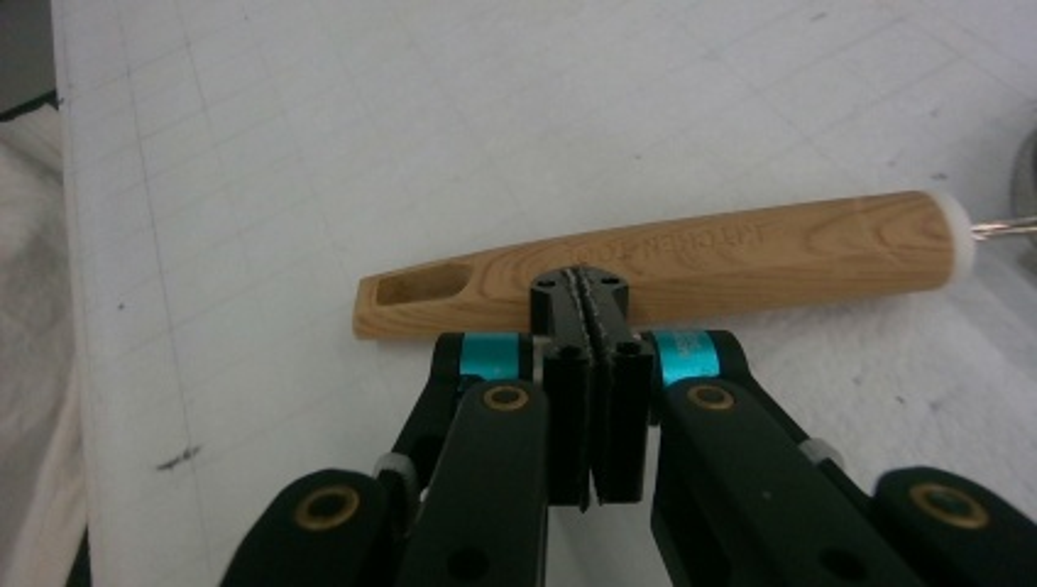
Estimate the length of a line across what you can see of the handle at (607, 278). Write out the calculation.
Real size ≈ 12.1 cm
Endpoints: (356, 311), (967, 233)
Apparent size = √((967 − 356)² + (311 − 233)²) = 616 px
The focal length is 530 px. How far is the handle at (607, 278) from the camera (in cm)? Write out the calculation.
Distance from the camera = focal length × real size / apparent size = 530 × 12.1 / 616 = 10.4 cm
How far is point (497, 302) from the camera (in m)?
0.101
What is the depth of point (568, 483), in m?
0.077
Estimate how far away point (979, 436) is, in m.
0.096
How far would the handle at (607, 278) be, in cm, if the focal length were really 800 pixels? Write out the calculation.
Distance from the camera = focal length × real size / apparent size = 800 × 12.1 / 616 = 15.7 cm
